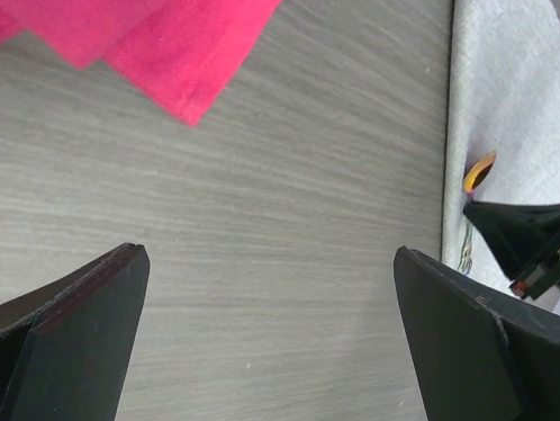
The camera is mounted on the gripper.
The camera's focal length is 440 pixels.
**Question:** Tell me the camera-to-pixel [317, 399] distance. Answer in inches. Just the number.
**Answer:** 16.8

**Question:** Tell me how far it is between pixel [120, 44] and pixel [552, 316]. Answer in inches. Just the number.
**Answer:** 7.6

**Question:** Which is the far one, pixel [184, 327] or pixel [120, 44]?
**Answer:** pixel [184, 327]

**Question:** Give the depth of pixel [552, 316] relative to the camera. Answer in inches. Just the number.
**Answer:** 3.4

